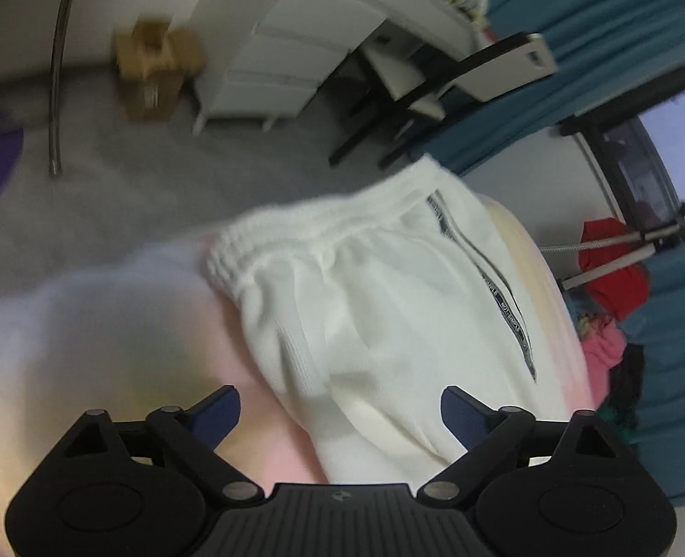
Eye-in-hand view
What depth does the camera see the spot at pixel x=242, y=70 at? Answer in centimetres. Maybe 85.1 centimetres.
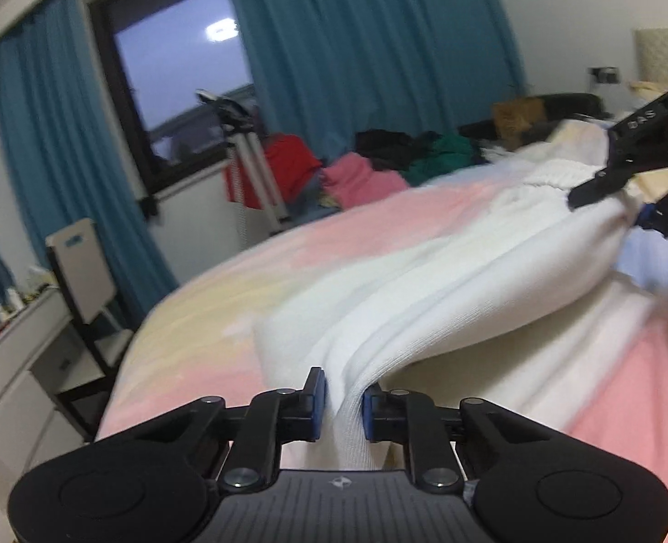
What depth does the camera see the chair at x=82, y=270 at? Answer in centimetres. Maybe 104.7 centimetres.
